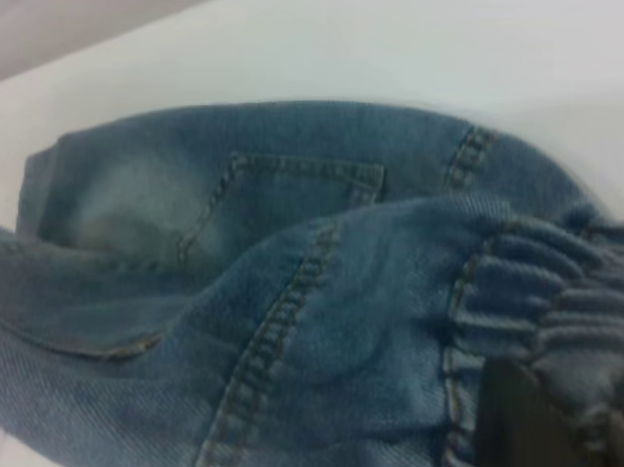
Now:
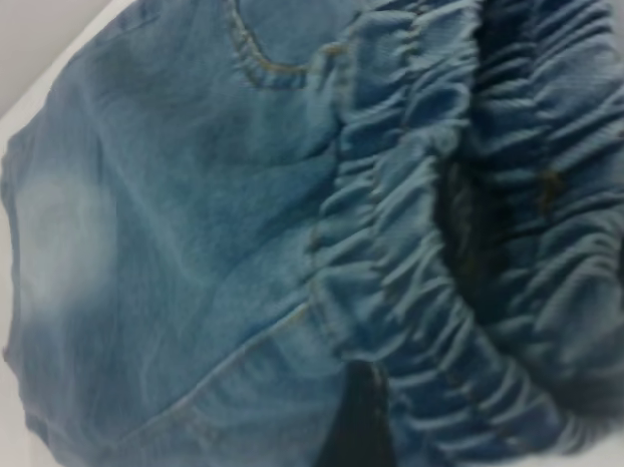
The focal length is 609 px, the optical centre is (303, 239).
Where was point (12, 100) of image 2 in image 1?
[35, 69]
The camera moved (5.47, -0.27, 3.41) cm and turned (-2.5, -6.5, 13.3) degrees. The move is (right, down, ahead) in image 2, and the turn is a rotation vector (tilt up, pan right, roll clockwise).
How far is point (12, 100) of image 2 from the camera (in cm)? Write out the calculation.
Same point in image 1: (35, 69)
Lens distortion: small
Corrected for the turn = (35, 69) rotated by (2.5, 6.5, -13.3) degrees = (78, 105)
Disparity in x = 78 − 12 = 66 px
Pixels from centre = 78 − 303 = -225 px
Depth = (focal length × move right − pixels from centre × move ahead) ÷ disparity = (609 × 5.47 − (-225) × 3.41) ÷ 66 = (3331.23 − (-767.25)) ÷ 66 = 4098.48 ÷ 66 = 62.1 cm
